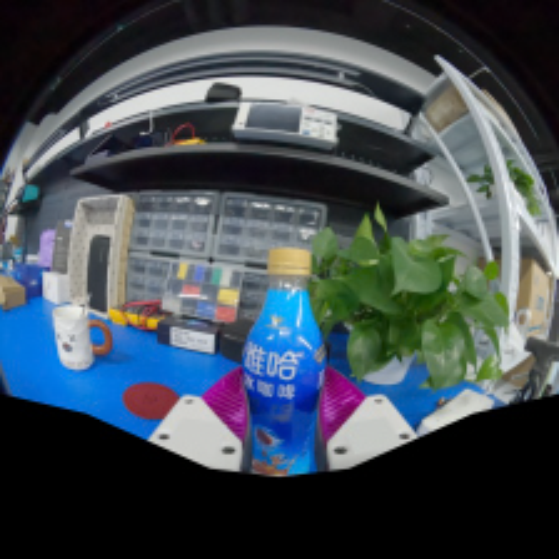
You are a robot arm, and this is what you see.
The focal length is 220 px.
- Depth of the blue table at (x=138, y=363) minus depth of pixel (x=208, y=425)? [cm]
- 24.8cm
- Is it pixel (x=195, y=121) or the small red disc at (x=153, y=398) that's closer to the camera?
- The small red disc at (x=153, y=398)
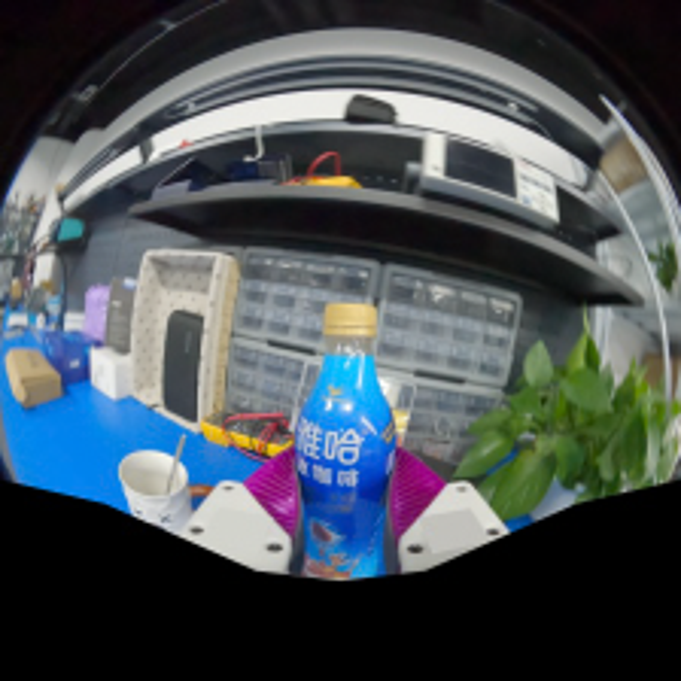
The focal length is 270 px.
- Depth of pixel (x=463, y=135) minus depth of the white cup at (x=156, y=484)? [cm]
- 34.6cm
- Is it pixel (x=196, y=405) or pixel (x=545, y=475) that's closer to the camera?
- Pixel (x=545, y=475)
